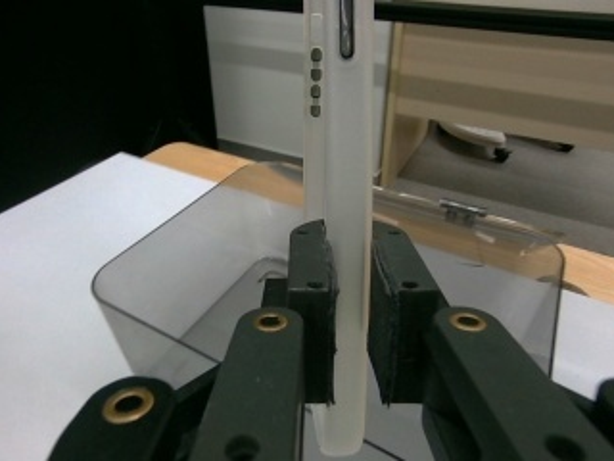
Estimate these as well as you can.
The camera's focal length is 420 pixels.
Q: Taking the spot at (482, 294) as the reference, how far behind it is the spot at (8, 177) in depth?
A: Depth difference is 74.5 cm.
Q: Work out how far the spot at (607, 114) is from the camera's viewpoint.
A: 113.0 cm, roughly.
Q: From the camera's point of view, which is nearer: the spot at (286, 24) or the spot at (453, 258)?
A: The spot at (453, 258) is closer.
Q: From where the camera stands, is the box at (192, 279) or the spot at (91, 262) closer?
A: The box at (192, 279) sits closer.
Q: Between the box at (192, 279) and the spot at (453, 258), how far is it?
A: Looks like 19.0 cm.
